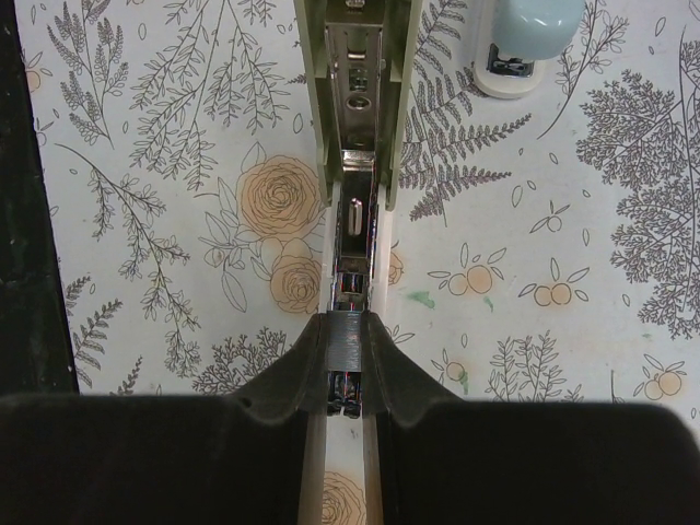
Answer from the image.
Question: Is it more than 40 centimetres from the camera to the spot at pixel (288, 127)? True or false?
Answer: False.

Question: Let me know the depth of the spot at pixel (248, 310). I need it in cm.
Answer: ~20.0 centimetres.

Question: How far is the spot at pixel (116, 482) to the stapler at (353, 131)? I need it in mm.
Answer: ~121 millimetres.

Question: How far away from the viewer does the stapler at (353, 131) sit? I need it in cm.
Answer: ~13.5 centimetres.

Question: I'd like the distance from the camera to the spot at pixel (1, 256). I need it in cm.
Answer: ~21.1 centimetres.

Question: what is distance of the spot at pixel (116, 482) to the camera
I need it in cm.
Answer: ~3.0 centimetres.

